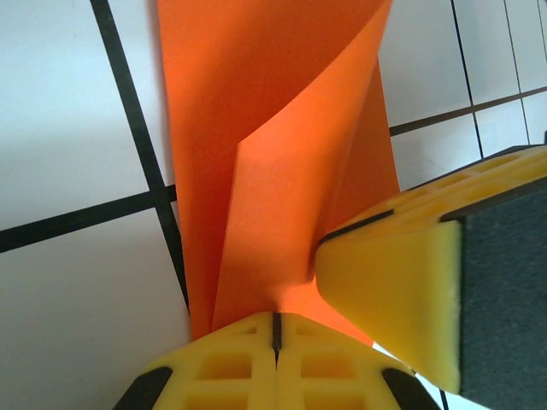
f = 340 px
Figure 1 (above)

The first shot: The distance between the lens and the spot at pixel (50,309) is 6.6cm.
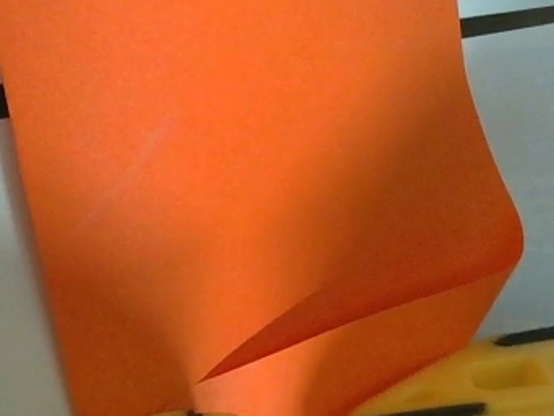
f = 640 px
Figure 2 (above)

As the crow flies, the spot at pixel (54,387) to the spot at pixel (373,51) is 7.6cm.
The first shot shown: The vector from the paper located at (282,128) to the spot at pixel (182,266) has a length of 4.2cm.
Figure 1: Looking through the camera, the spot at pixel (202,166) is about 8.8cm away.
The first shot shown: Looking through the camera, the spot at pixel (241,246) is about 8.5cm away.
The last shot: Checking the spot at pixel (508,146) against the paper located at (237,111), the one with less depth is the paper located at (237,111).
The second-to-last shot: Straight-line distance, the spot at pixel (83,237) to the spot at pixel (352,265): 6.0cm.
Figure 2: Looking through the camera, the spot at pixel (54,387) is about 8.0cm away.
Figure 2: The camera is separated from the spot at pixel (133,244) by 8.6cm.
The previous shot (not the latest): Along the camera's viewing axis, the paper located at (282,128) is 8.0cm out.
